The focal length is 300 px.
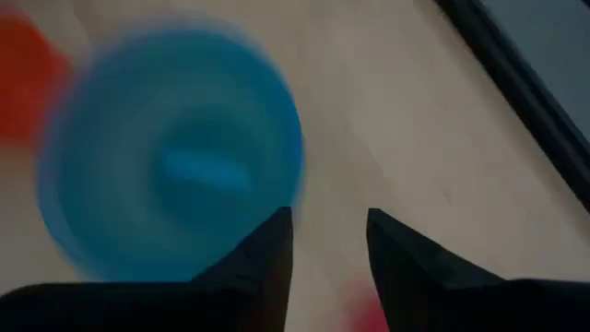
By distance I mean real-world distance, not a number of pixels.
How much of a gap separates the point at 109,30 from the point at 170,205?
0.19 m

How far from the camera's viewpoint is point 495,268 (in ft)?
0.81

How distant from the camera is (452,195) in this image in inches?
10.05

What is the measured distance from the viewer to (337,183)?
26.0 centimetres

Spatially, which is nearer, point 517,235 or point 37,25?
point 517,235

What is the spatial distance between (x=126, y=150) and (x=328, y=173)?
6.38 inches

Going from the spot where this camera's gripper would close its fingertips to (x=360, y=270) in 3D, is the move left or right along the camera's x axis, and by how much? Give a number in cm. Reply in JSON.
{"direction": "right", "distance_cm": 4.3}

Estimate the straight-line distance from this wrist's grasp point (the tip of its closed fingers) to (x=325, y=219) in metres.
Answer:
0.15

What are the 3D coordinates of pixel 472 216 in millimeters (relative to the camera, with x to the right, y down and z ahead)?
(149, 41, 253)

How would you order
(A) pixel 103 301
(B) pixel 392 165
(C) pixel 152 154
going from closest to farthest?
(A) pixel 103 301 < (C) pixel 152 154 < (B) pixel 392 165

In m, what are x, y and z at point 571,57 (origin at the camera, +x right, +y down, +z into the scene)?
(0.233, -0.094, 0.252)

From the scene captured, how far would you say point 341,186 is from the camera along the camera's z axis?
0.26m

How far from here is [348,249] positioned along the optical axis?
25.3 centimetres

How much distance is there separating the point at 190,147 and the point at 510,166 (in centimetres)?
26.9

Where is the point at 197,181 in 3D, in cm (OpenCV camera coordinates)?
(-7.8, 1.1, 23.6)

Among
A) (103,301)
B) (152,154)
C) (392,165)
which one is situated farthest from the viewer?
(392,165)

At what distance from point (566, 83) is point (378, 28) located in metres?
0.16

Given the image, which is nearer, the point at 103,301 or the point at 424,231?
the point at 103,301

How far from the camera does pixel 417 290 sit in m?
0.07

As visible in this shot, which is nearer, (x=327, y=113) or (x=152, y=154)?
(x=152, y=154)

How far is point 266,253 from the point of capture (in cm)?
7.0

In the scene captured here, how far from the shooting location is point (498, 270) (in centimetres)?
24.7

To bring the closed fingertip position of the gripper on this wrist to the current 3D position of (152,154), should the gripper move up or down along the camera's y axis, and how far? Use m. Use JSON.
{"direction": "up", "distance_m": 0.029}

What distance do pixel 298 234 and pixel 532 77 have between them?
234mm

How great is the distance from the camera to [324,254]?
25.4 centimetres

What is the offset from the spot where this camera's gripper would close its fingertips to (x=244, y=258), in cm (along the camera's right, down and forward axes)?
(-2.2, 0.2, -4.3)

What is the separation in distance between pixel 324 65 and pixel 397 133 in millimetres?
90
